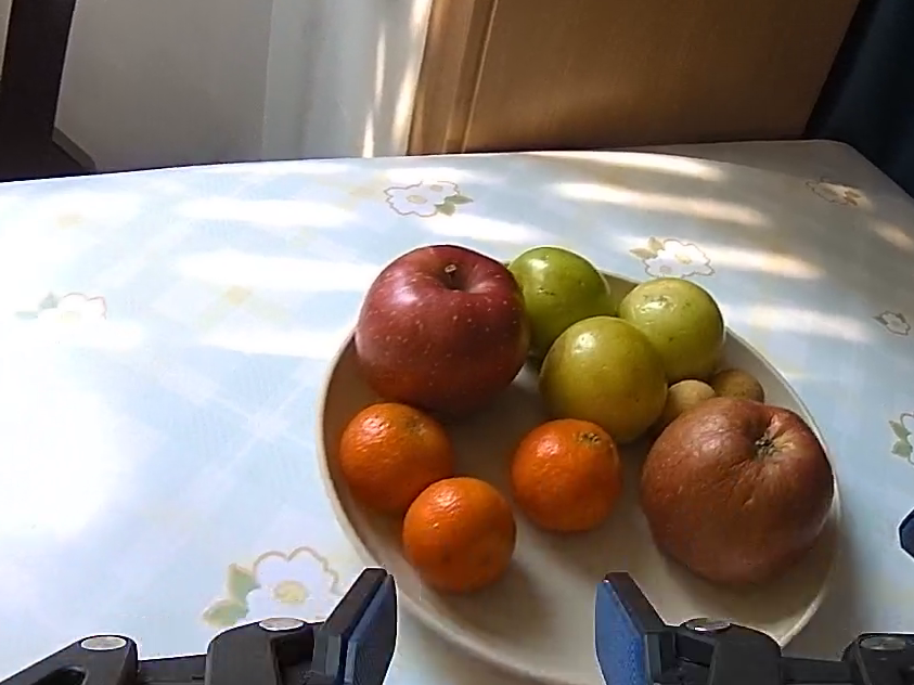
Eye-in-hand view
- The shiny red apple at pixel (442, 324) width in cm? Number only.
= 6.0
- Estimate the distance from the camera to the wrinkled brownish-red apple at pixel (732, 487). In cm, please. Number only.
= 24.8
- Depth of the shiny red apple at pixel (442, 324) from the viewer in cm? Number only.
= 26.4
